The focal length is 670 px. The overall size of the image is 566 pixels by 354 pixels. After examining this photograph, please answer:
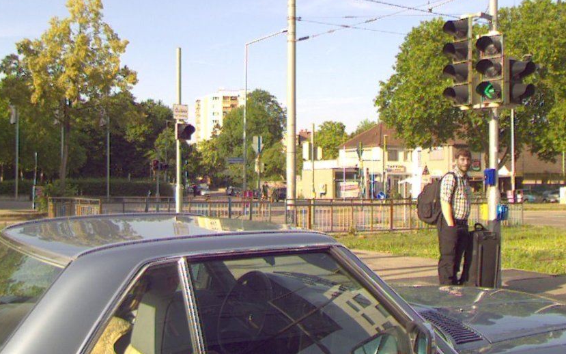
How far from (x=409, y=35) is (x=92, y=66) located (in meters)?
32.3

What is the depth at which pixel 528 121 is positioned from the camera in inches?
2204

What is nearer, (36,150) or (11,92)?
(11,92)

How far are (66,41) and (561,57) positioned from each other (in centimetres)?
3936

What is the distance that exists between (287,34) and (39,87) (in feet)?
46.3

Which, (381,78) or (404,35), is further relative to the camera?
(404,35)

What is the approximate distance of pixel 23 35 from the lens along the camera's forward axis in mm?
28791

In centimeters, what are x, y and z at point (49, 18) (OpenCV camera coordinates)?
(-1119, -729, 3110)

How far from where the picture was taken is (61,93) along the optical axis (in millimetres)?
33002

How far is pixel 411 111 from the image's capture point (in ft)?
181

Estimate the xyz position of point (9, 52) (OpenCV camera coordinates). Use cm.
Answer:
(-1253, -547, 2952)

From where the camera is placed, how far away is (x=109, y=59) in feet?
102

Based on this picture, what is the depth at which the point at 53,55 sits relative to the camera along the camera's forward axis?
29154mm

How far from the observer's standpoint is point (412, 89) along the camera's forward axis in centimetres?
5416

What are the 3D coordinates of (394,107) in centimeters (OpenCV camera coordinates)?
(907, -554, 5709)

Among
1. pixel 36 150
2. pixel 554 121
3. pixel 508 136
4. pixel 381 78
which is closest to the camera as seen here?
pixel 554 121

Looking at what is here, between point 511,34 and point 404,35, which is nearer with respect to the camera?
point 511,34

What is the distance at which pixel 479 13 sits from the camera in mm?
8842

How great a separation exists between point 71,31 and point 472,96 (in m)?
27.9

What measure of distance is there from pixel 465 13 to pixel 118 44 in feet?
82.5

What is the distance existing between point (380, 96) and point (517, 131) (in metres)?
11.5

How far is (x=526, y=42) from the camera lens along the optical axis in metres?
53.9

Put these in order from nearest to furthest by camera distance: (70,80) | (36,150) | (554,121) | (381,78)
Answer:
(70,80) < (554,121) < (381,78) < (36,150)
